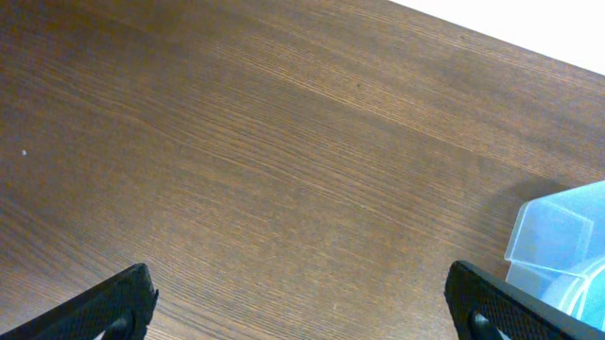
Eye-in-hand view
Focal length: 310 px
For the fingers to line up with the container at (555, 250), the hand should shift 254 millimetres to the right.
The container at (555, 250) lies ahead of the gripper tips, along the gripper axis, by 169 millimetres.
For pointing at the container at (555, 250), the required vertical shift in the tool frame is down.
